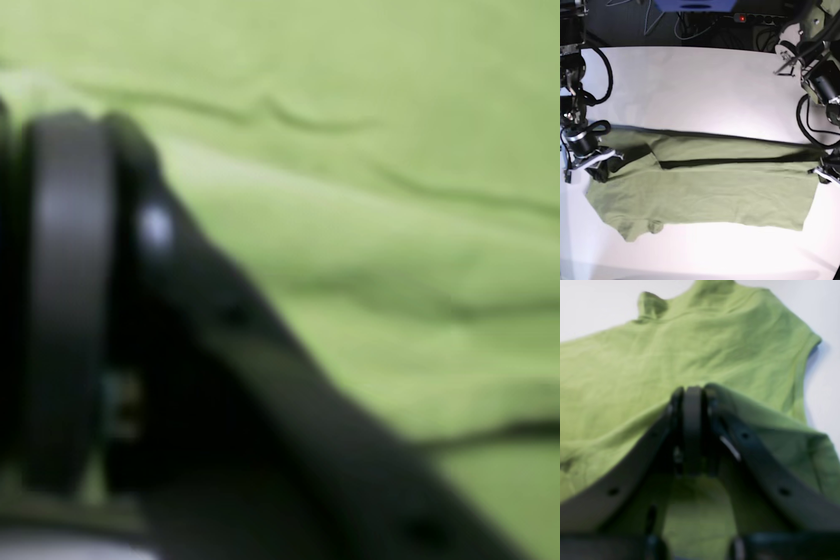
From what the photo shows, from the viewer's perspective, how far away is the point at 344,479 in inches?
2.80

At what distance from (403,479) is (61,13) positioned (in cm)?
13.7

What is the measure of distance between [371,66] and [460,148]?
26 mm

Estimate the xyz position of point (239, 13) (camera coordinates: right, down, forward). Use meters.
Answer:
(-0.009, -0.056, 0.193)

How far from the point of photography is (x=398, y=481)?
7.3cm

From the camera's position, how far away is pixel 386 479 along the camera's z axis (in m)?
0.073

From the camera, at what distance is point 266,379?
8.1cm

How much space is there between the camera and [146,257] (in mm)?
95

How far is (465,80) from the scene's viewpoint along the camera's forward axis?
0.691ft

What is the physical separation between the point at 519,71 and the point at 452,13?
0.063ft

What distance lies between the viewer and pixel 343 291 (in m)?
0.199

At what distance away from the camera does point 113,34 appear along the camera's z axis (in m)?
0.183

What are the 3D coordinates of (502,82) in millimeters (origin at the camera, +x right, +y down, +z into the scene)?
(45, -43, 214)

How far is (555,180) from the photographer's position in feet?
0.713

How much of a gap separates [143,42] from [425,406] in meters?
0.096

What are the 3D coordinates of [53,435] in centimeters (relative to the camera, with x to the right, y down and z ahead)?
(-2.5, 1.7, 9.8)
